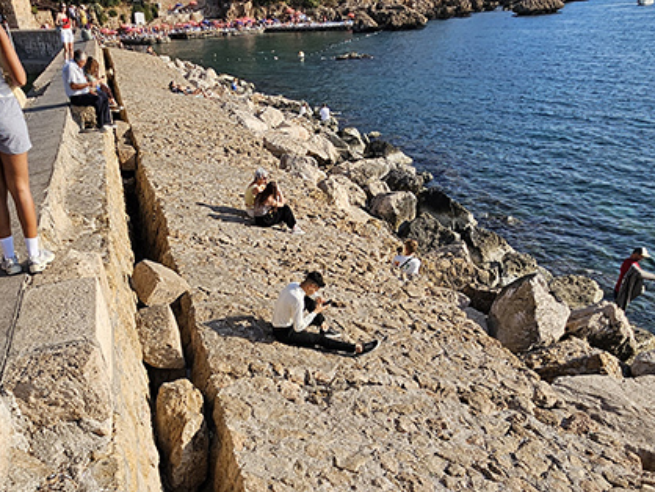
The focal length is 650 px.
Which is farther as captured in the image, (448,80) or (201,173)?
(448,80)

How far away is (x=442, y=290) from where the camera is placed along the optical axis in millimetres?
8742

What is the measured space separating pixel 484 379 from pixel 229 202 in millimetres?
4805

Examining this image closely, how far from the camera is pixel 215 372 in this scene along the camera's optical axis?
5352 millimetres

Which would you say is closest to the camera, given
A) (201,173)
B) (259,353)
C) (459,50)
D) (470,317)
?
(259,353)

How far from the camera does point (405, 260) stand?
9.24 meters

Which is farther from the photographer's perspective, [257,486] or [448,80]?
[448,80]

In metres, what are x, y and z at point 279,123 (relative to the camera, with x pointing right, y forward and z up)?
(-1.47, 19.74, 3.31)

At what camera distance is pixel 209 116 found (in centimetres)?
1547

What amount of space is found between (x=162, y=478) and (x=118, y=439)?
5.36 feet

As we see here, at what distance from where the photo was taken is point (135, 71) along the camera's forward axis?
848 inches

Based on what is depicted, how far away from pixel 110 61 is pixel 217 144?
422 inches

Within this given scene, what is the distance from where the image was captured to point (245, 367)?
5.51 metres

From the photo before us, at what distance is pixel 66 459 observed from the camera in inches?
112

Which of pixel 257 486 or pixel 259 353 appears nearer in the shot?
pixel 257 486

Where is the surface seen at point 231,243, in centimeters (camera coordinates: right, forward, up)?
(-122, 818, -3)

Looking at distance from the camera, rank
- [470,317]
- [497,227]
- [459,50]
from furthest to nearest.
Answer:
[459,50] → [497,227] → [470,317]

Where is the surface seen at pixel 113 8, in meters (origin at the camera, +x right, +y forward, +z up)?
(-19.55, 62.71, 20.57)

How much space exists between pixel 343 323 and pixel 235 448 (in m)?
2.65

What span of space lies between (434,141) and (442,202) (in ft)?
32.3

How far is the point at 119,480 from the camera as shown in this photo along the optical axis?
2800 mm

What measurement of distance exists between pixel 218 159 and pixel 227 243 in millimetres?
3874

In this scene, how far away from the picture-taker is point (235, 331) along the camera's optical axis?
20.0 feet
